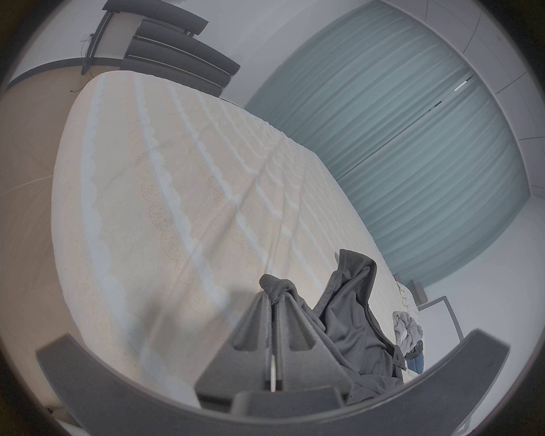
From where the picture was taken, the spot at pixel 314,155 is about one hundred seventeen centimetres away.
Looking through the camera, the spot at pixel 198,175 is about seventeen centimetres away.
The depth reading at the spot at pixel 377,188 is one hundred twenty-eight centimetres.
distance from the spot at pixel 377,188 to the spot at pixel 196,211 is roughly one hundred sixty-five centimetres
